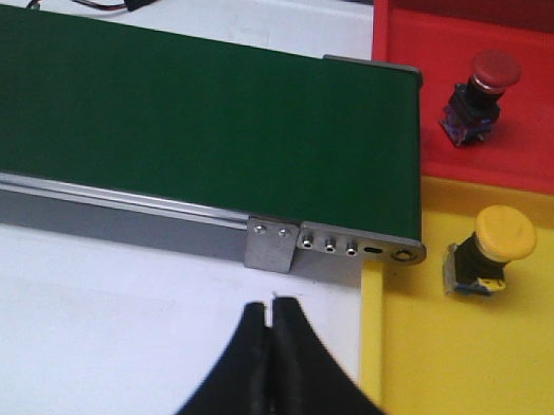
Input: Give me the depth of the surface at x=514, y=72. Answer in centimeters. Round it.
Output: 40 centimeters
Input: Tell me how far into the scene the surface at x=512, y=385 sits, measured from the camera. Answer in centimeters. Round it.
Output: 35 centimeters
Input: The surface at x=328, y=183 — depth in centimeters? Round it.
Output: 34 centimeters
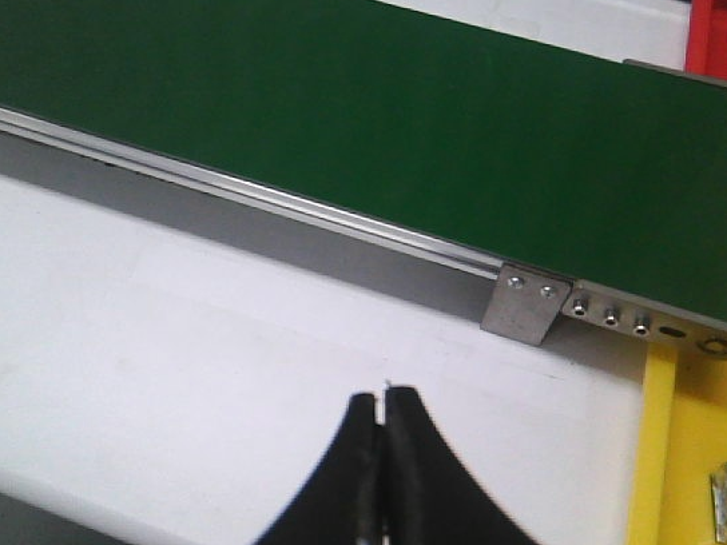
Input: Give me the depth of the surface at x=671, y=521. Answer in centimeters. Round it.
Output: 31 centimeters
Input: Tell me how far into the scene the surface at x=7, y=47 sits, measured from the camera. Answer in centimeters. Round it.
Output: 37 centimeters
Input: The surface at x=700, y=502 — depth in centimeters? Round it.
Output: 32 centimeters
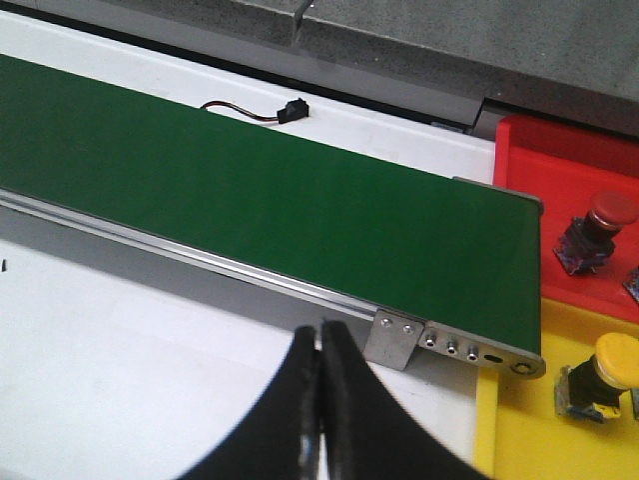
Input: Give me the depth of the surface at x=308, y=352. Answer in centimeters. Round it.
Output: 10 centimeters
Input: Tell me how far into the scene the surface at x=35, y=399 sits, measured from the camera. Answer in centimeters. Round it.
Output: 34 centimeters
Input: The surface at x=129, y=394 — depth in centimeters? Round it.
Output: 35 centimeters
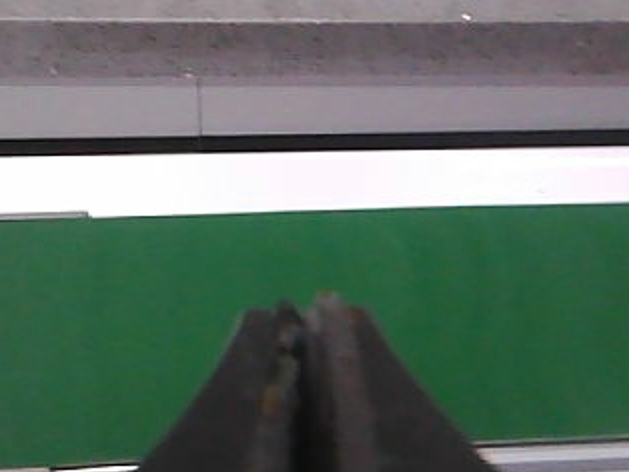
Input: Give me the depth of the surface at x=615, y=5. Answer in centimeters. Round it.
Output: 64 centimeters
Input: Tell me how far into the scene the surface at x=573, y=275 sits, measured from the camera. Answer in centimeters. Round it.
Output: 44 centimeters
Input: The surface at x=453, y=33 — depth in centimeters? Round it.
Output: 62 centimeters
